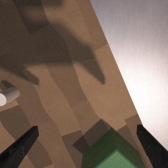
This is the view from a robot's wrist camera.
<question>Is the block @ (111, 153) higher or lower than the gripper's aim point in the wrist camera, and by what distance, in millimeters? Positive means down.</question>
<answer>47</answer>
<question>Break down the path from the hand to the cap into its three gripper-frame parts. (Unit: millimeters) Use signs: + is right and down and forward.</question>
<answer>(-97, -12, 50)</answer>
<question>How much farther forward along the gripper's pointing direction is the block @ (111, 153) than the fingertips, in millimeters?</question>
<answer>30</answer>
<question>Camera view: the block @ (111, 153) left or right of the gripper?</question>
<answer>right</answer>
